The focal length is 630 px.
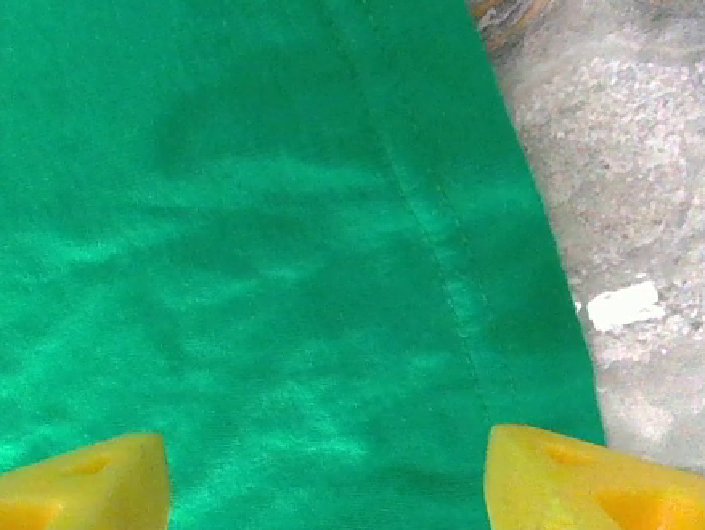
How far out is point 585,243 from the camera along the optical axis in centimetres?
10.7

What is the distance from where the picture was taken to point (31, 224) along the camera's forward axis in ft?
0.379

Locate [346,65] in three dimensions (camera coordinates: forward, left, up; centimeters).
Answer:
(9.7, 0.1, 3.2)

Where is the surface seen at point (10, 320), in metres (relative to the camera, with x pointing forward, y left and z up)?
(0.127, 0.071, -0.012)

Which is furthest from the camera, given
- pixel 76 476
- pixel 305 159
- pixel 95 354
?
pixel 95 354

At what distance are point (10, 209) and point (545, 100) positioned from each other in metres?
0.098

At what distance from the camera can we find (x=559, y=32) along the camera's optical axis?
0.308 feet

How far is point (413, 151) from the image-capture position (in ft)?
0.334

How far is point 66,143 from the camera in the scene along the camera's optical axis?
0.108 metres

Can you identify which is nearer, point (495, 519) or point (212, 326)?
point (495, 519)

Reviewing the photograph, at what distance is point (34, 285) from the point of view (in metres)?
0.122

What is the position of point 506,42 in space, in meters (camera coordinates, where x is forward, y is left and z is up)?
(0.095, -0.024, 0.034)

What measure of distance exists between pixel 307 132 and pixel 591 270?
5.3 centimetres

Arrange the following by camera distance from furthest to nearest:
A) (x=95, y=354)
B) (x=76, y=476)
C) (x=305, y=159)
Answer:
(x=95, y=354) > (x=305, y=159) > (x=76, y=476)

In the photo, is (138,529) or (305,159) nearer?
(138,529)

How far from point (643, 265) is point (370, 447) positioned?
0.198ft

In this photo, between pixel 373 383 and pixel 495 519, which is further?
pixel 373 383

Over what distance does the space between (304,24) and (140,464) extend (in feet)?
0.223

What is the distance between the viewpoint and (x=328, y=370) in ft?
0.392

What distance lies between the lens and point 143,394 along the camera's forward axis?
0.129 m

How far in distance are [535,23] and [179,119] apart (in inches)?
2.33

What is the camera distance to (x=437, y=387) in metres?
0.119

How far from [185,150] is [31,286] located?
46 millimetres
